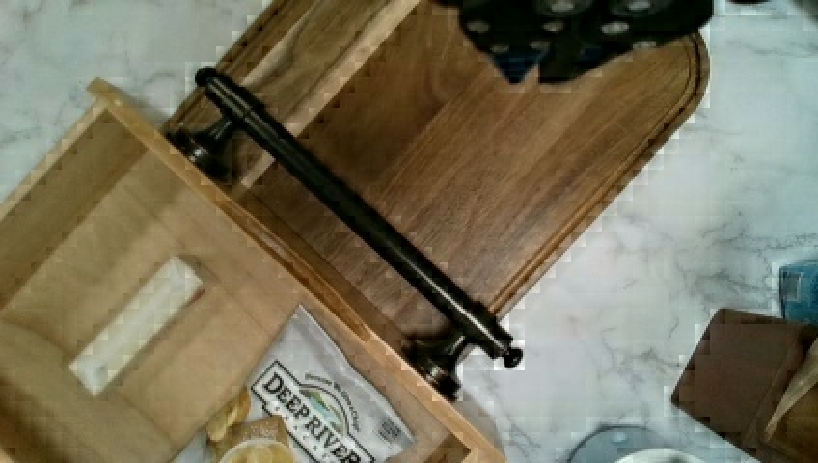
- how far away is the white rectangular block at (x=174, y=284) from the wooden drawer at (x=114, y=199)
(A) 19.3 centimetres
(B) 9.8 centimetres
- B
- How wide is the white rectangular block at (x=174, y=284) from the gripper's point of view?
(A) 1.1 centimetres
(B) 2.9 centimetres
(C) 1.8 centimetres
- B
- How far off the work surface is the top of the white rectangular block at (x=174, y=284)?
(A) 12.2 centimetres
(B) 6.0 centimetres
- B
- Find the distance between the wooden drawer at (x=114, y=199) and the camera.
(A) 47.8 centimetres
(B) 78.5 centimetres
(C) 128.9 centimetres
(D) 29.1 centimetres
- A
